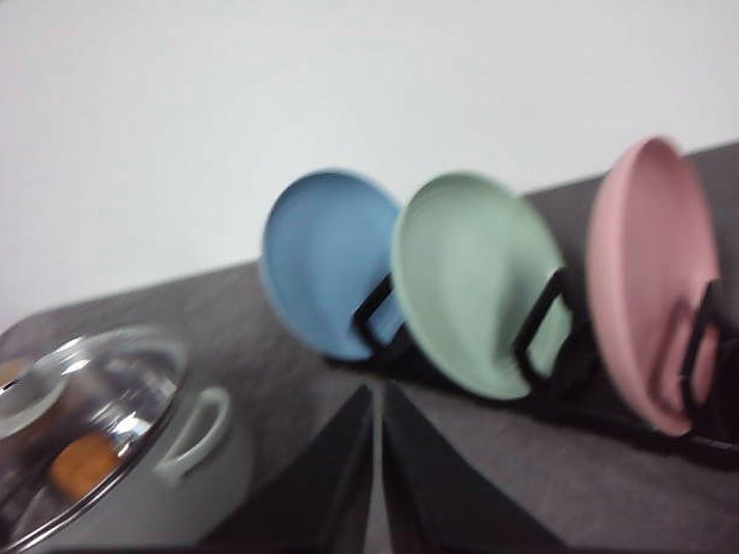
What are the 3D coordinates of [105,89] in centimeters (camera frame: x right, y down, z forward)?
(-37.7, -26.8, 77.6)

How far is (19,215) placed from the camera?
914 mm

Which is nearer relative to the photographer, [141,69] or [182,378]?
[182,378]

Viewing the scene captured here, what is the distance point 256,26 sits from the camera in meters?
0.695

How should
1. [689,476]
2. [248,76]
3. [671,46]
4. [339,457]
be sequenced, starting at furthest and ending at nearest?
[248,76], [671,46], [689,476], [339,457]

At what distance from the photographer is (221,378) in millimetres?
643

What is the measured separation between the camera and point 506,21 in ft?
2.080

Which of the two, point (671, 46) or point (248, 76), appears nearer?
point (671, 46)

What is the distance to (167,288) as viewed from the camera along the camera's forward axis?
91.6 centimetres

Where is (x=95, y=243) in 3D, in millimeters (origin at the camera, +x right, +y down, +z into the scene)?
(-464, -58, 923)

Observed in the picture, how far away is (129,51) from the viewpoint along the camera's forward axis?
74.2 centimetres

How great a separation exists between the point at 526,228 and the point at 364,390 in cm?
42.9

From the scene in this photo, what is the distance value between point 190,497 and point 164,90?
582 millimetres

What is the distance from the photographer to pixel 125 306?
91.1cm

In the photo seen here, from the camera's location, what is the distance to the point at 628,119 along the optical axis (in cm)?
67.9

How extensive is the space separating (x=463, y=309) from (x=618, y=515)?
0.610ft

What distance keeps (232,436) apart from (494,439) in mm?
210

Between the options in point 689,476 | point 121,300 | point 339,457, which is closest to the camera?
point 339,457

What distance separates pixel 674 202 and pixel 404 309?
220 millimetres

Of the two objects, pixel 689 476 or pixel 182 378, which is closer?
pixel 689 476

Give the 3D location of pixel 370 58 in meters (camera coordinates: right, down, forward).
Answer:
(0.002, -0.279, 0.686)

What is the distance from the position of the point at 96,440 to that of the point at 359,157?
19.04 inches

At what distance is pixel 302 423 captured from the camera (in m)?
0.532
